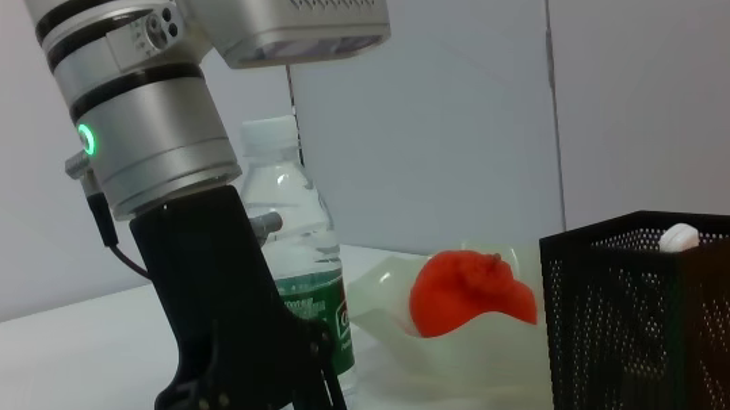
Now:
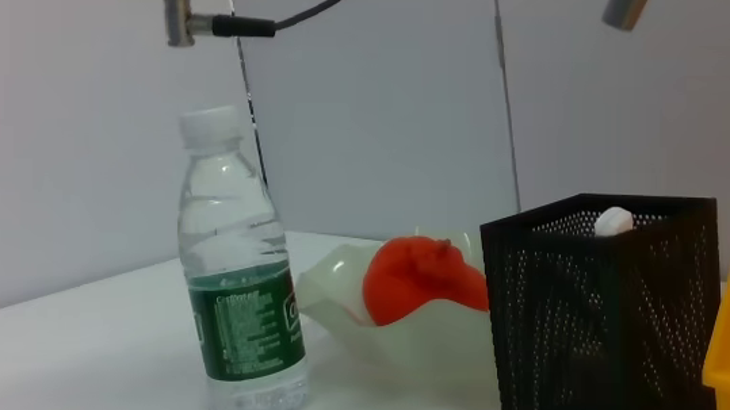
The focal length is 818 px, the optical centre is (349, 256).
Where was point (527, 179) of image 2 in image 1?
[573, 196]
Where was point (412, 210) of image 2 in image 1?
[454, 224]
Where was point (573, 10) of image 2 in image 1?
[626, 29]
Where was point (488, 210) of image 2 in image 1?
[532, 226]
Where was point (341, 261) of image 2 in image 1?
[388, 273]
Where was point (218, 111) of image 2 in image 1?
[279, 121]
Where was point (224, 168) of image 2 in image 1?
[282, 177]
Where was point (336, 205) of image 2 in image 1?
[377, 217]
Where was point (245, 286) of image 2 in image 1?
[299, 293]
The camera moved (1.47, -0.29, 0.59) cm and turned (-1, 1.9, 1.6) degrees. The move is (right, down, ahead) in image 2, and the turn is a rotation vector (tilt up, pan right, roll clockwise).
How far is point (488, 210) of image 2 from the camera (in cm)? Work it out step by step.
In image 1: (532, 226)
Lens distortion: small
With the camera's turn undone = (532, 226) rotated by (1, -1.9, -1.6) degrees = (503, 207)
Shift in x = 503 - 488 = 15 px
Pixels from centre = 503 - 349 = 154 px
Depth = (focal length · move right - pixels from centre · move ahead) / shift = (818 · 1.47 - 154 · 0.59) / 15 = (1202.46 - 90.86) / 15 = 1111.6 / 15 = 74.1 cm
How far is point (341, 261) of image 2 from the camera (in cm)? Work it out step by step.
In image 1: (388, 273)
Lens distortion: small
With the camera's turn undone = (388, 273) rotated by (1, -1.9, -1.6) degrees = (361, 258)
Shift in x = 361 - 341 = 20 px
Pixels from centre = 361 - 349 = 12 px
Depth = (focal length · move right - pixels from centre · move ahead) / shift = (818 · 1.47 - 12 · 0.59) / 20 = (1202.46 - 7.08) / 20 = 1195.38 / 20 = 59.8 cm
